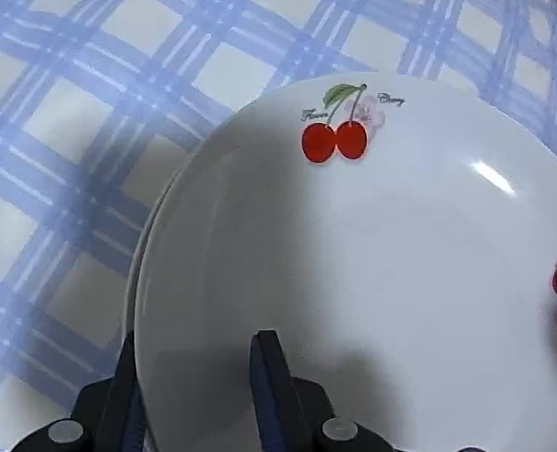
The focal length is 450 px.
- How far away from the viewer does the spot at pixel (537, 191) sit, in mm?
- ~169 millimeters
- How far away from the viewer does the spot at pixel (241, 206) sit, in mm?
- ~138 millimeters
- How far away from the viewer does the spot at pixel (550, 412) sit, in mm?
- ~155 millimeters
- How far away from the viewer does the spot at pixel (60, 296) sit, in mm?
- ~156 millimeters
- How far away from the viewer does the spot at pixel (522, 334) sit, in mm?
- ~166 millimeters
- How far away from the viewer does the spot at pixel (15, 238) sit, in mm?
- ~155 millimeters
